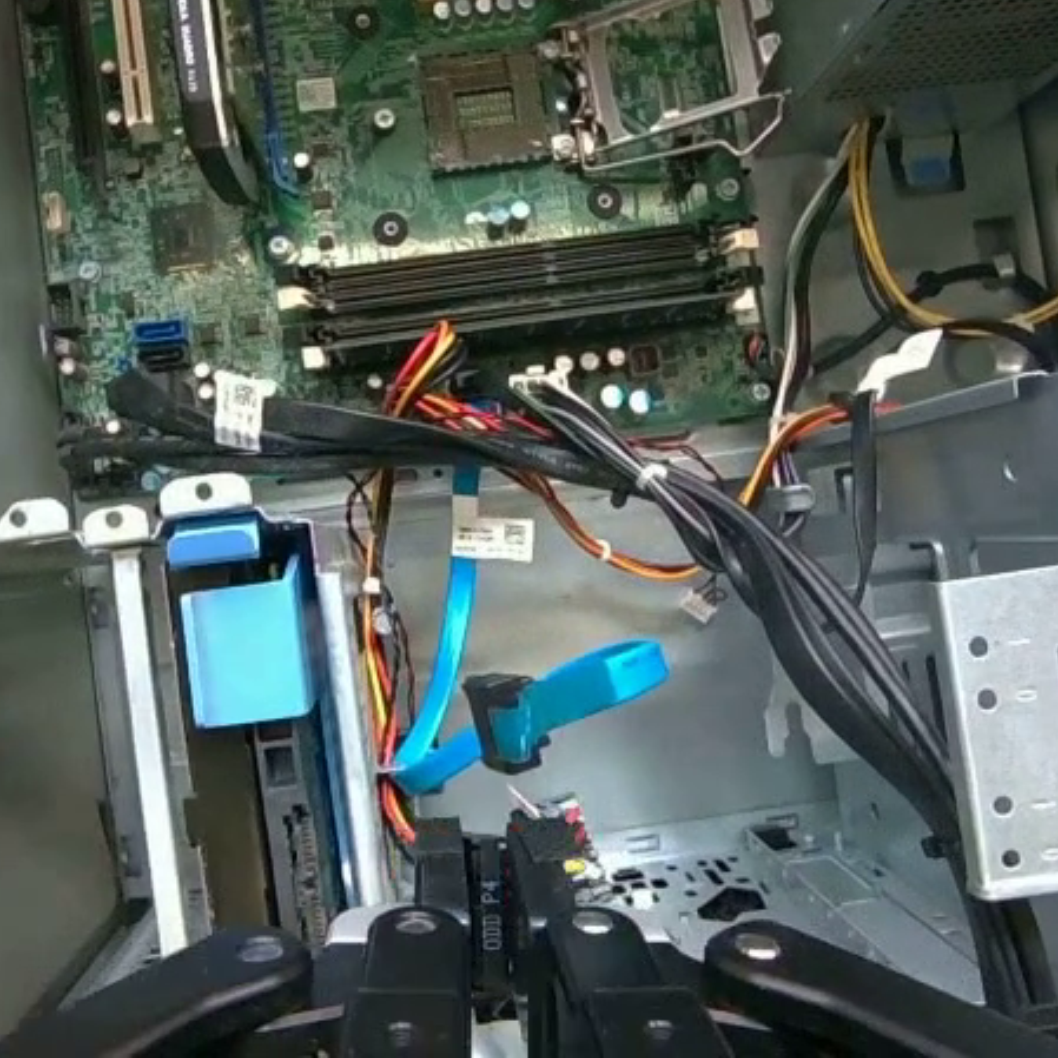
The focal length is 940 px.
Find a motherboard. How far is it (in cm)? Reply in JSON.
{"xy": [458, 163], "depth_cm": 32.3}
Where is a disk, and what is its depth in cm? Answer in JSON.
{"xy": [241, 646], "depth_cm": 17.9}
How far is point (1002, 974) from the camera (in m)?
0.186
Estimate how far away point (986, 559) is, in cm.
21.6
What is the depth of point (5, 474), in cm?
26.6
